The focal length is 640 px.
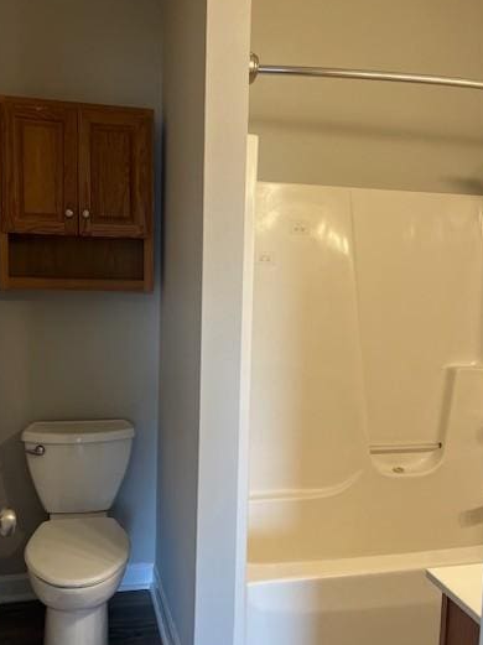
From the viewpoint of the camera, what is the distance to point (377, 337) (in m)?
2.87

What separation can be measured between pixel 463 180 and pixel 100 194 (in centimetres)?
172

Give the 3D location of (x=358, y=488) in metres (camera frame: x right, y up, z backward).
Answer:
(0.50, -0.72, -2.76)

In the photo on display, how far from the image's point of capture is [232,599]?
1.92 meters

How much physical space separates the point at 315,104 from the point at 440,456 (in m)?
1.66

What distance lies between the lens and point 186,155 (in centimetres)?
214

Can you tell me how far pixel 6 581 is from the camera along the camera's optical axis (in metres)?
2.63

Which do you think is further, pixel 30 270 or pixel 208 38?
pixel 30 270

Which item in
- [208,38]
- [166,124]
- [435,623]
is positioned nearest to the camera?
[208,38]

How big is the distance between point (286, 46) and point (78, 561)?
2.22 m

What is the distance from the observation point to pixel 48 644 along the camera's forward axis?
2133 mm

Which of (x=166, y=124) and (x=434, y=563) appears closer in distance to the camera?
(x=434, y=563)

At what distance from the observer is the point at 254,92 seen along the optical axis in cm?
277

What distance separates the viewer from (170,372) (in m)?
2.48

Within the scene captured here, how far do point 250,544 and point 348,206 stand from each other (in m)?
1.48

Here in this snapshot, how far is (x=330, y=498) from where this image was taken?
2719 mm

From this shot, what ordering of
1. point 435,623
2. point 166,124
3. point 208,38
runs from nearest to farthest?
point 208,38
point 435,623
point 166,124

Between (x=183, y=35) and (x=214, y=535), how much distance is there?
1.64 metres

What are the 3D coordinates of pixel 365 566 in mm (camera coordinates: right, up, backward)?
(419, -821, -2147)

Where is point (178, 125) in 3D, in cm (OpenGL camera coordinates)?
(-22, 70, -230)

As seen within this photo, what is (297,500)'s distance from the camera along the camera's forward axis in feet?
8.76

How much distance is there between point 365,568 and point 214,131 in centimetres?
148

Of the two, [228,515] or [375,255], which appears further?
[375,255]
